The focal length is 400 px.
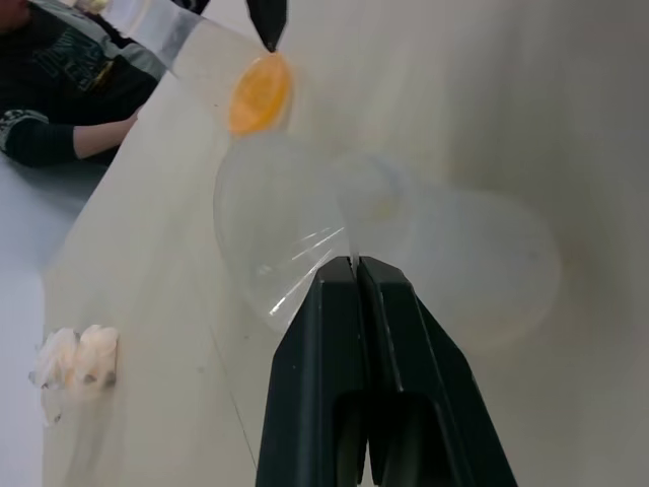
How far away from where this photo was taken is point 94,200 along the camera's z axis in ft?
2.492

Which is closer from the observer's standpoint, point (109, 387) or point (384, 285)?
point (384, 285)

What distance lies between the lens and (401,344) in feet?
0.203

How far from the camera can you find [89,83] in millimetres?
1003

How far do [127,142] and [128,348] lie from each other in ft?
1.380

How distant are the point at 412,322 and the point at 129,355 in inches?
19.76

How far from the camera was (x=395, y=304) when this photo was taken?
6.8 centimetres

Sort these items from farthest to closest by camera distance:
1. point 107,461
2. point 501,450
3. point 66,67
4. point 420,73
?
point 66,67
point 107,461
point 420,73
point 501,450

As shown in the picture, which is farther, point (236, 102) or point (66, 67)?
point (66, 67)

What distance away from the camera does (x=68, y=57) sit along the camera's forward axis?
0.975 metres

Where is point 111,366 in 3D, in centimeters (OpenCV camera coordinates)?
(-26.8, 15.4, 49.9)

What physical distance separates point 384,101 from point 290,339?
291mm

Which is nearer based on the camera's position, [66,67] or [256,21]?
[256,21]

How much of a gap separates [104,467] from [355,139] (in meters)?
0.459

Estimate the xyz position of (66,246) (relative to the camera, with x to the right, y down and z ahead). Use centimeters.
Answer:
(-50.6, 0.2, 77.7)

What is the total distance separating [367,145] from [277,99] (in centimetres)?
14.2

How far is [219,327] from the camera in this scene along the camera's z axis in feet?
1.260

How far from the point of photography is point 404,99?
0.309 meters

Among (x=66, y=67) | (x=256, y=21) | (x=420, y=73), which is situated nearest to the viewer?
(x=256, y=21)

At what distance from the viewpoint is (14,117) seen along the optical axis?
3.061 feet

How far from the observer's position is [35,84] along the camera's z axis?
37.13 inches

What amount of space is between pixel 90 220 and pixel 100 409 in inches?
15.15

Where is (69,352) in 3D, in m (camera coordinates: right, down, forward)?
(-0.305, 0.130, 0.474)
